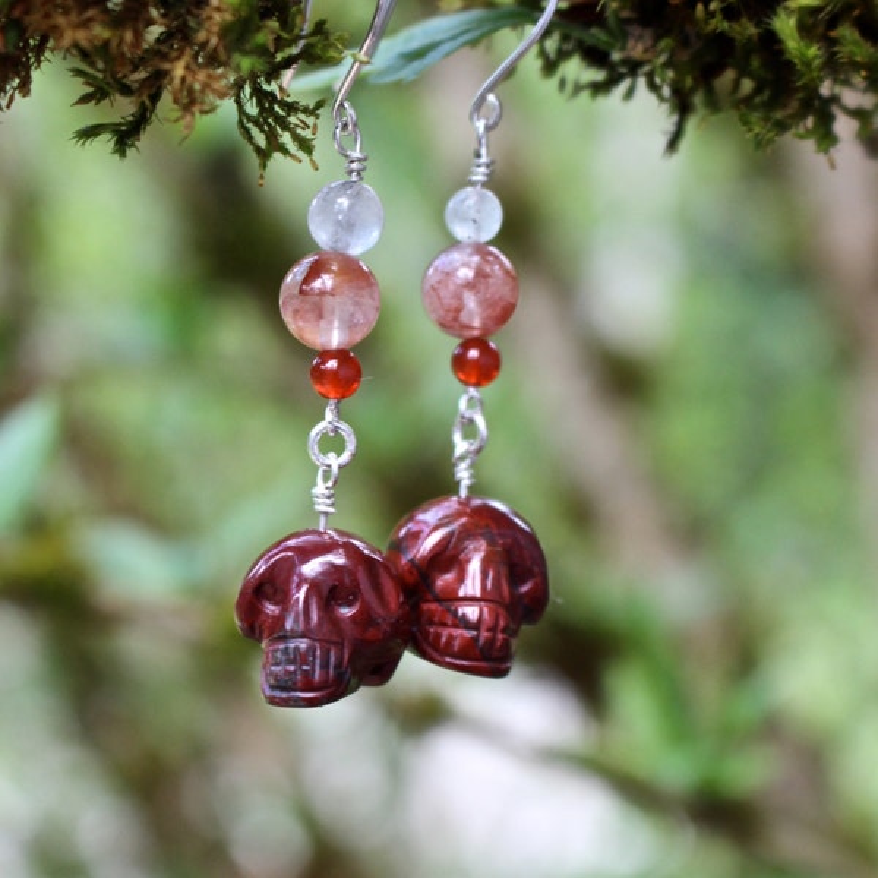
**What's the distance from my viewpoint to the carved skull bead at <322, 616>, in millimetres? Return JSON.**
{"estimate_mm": 138}

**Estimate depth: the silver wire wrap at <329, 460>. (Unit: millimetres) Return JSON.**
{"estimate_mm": 147}

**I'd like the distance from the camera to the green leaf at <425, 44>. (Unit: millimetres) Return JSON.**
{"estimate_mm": 149}

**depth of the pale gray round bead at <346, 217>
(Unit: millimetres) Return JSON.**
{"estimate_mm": 147}

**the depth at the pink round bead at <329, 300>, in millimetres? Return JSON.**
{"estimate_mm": 146}

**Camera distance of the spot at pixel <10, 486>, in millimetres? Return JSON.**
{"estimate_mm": 196}

